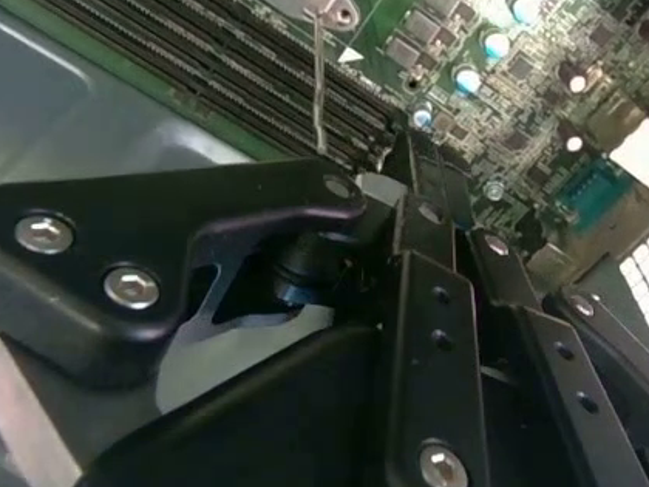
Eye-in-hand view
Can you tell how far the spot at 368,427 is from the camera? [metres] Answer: The spot at 368,427 sits about 0.071 metres away.
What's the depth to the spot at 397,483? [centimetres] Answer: 6.0 centimetres from the camera.
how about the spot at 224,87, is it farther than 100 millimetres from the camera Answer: yes
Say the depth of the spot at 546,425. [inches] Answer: I'd estimate 3.1 inches.
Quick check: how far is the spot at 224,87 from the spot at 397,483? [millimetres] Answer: Somewhere around 176 millimetres.
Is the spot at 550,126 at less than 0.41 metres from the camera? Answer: yes
